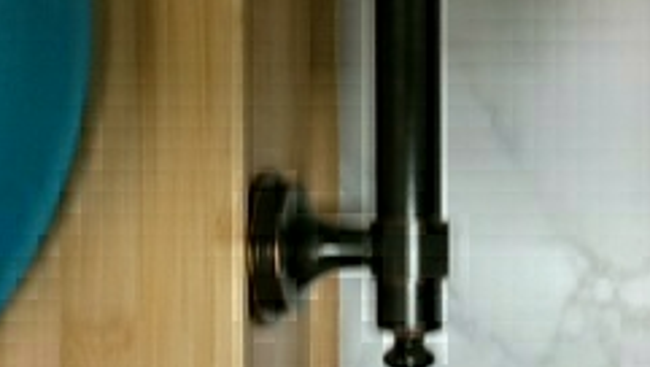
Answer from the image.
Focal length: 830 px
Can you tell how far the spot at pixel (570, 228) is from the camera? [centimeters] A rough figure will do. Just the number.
33
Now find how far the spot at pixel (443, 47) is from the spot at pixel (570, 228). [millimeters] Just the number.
92
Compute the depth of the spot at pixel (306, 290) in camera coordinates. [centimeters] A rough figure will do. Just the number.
27
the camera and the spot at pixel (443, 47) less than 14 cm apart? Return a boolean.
False
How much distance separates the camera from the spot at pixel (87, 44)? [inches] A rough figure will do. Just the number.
8
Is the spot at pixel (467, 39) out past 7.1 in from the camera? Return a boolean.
True
